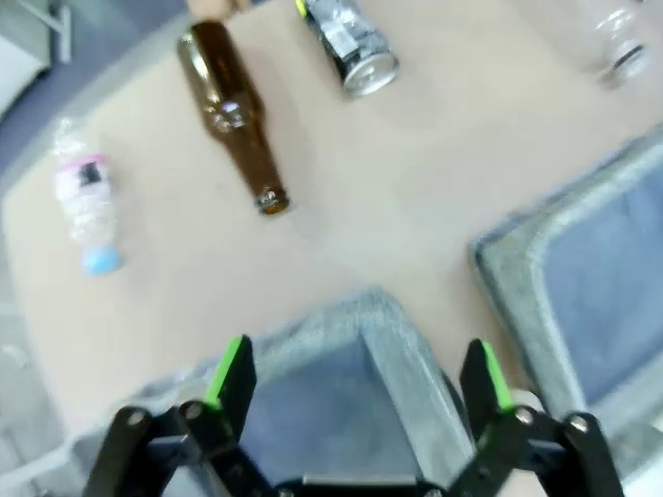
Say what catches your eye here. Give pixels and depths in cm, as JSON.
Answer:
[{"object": "small labelled bottle", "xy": [84, 203], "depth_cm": 30.4}, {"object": "dark blue can", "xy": [349, 41], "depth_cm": 26.9}]

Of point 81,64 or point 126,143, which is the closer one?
point 126,143

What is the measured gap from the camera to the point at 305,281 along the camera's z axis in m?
0.310

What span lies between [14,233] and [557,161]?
0.617 m

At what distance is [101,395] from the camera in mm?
335

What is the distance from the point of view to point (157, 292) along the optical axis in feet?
1.081

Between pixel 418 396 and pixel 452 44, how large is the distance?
11.89 inches

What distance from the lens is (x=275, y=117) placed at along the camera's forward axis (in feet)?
1.055

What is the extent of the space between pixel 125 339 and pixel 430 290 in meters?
0.291

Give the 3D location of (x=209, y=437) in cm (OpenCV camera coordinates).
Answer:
(-3.2, 4.9, 8.8)

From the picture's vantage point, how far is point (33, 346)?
0.356 metres

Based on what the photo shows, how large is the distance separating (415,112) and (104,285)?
340mm

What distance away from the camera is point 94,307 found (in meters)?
0.341

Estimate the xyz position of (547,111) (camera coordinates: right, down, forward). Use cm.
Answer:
(19.2, -12.2, 28.6)

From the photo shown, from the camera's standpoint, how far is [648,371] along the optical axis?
0.251m

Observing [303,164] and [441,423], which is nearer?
[441,423]

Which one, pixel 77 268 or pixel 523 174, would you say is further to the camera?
pixel 77 268

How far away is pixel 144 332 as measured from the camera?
0.330 m
